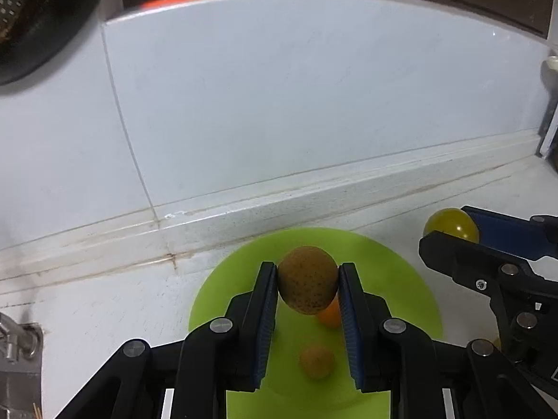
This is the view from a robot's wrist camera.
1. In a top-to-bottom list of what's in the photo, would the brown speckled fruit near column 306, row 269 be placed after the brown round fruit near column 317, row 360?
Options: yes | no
no
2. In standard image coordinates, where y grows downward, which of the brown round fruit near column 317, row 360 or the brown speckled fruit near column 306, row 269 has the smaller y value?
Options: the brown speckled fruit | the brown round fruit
the brown speckled fruit
